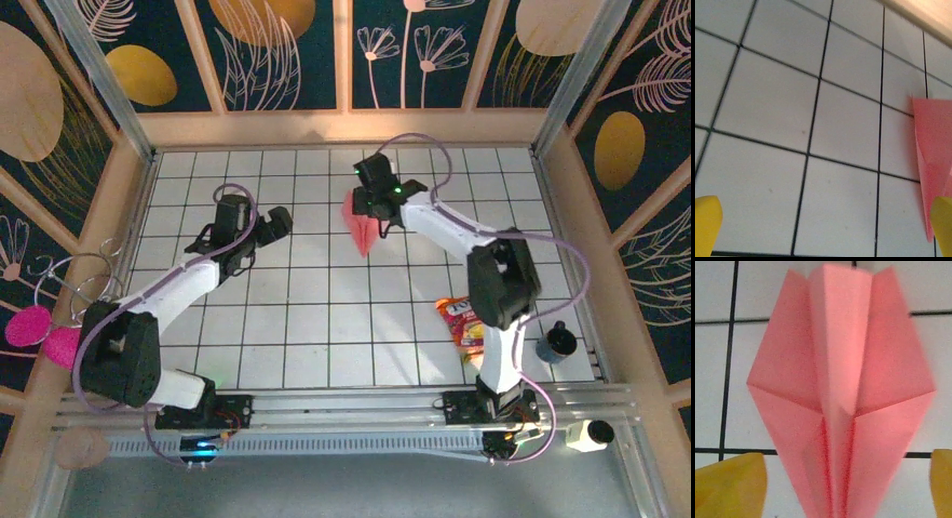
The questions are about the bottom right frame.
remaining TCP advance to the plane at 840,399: 9 cm
